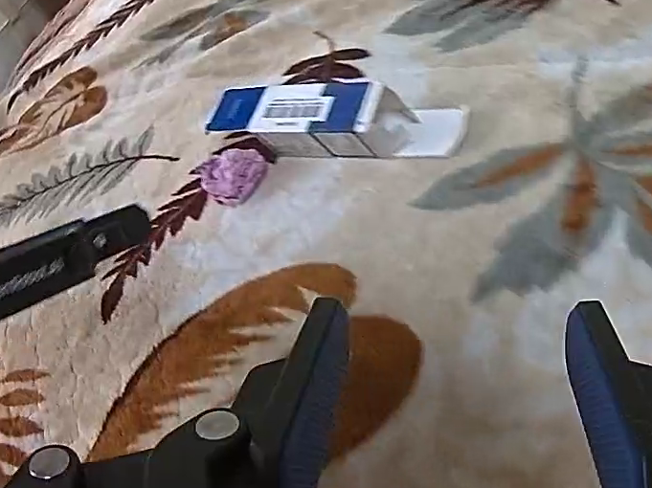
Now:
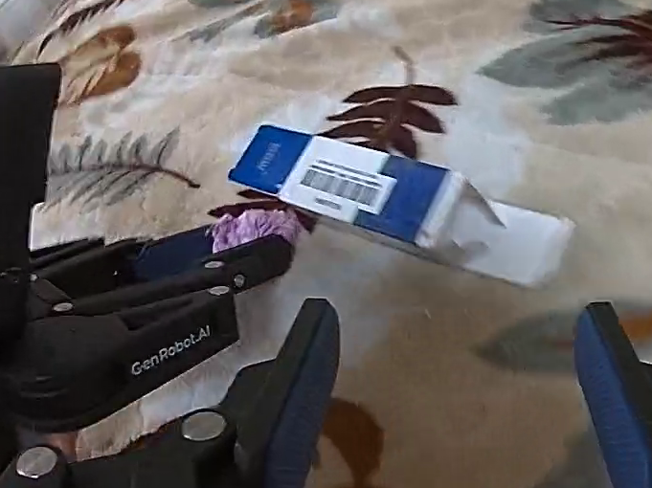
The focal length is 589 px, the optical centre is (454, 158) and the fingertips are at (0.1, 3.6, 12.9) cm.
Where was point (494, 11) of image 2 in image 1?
out of view
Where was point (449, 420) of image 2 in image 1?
[403, 254]
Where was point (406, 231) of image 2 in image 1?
[346, 125]
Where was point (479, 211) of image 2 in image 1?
[399, 117]
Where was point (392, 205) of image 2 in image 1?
[334, 112]
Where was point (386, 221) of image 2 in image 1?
[331, 124]
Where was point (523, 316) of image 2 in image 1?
[443, 175]
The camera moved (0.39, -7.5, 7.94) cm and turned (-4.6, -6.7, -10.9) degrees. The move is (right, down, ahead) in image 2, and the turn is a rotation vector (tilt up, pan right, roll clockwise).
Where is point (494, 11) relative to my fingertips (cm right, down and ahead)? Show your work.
In image 1: out of view, so can't triangulate
Depth by eye ≈ 33.9 cm
Right of the camera ≈ 2.3 cm
Down from the camera ≈ -8.7 cm
Offset = (right, down, depth) − fingertips = (2.3, -8.7, 33.9) − (0.1, 3.6, 12.9) = (2.2, -12.3, 21.0) cm
Would closing now pinch that exact spot? no
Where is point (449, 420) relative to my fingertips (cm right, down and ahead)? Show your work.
In image 1: (403, 254)
Lens distortion: too large to triangulate
Depth by eye ≈ 20.0 cm
Right of the camera ≈ -0.2 cm
Down from the camera ≈ 9.6 cm
Offset = (right, down, depth) − fingertips = (-0.2, 9.6, 20.0) − (0.1, 3.6, 12.9) = (-0.3, 6.0, 7.1) cm
Would closing now pinch that exact spot? no
